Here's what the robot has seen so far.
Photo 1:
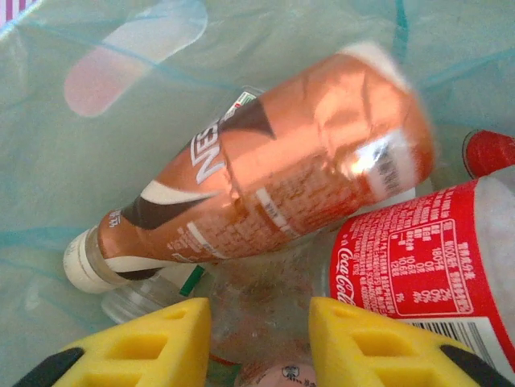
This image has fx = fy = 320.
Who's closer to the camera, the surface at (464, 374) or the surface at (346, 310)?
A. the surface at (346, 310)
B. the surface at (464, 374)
B. the surface at (464, 374)
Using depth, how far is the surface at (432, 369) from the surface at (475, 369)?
0.3 in
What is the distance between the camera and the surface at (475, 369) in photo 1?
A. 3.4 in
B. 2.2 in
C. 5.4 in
B. 2.2 in
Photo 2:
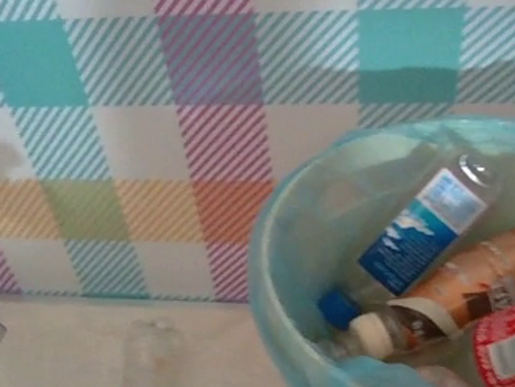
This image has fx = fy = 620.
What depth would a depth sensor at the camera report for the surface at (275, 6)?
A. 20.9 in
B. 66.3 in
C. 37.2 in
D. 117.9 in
A. 20.9 in
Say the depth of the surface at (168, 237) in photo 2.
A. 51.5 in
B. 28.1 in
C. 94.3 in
B. 28.1 in
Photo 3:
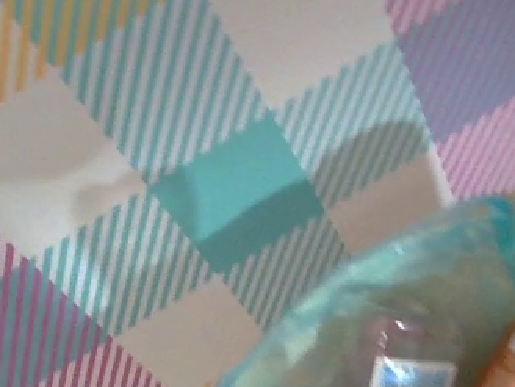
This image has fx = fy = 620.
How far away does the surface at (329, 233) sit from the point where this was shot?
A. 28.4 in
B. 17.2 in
B. 17.2 in
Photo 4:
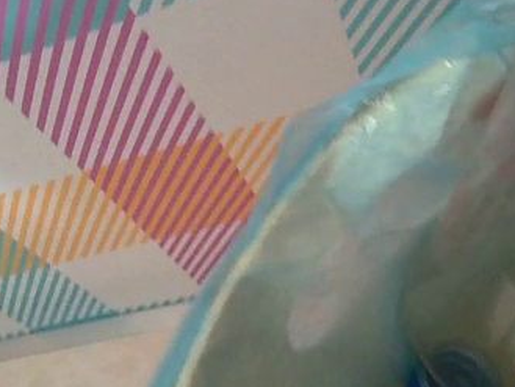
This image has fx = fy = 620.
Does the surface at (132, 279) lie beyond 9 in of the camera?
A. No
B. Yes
B. Yes
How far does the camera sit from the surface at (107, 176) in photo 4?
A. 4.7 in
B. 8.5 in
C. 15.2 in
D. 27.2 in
C. 15.2 in
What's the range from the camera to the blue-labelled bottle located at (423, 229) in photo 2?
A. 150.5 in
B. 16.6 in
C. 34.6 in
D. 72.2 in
B. 16.6 in
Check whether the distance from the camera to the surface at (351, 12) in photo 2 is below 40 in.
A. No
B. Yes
B. Yes
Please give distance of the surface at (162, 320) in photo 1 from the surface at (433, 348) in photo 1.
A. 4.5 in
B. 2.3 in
B. 2.3 in
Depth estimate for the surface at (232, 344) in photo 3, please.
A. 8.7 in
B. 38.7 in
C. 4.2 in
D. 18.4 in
D. 18.4 in
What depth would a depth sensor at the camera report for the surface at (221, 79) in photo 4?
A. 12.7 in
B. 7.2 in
A. 12.7 in
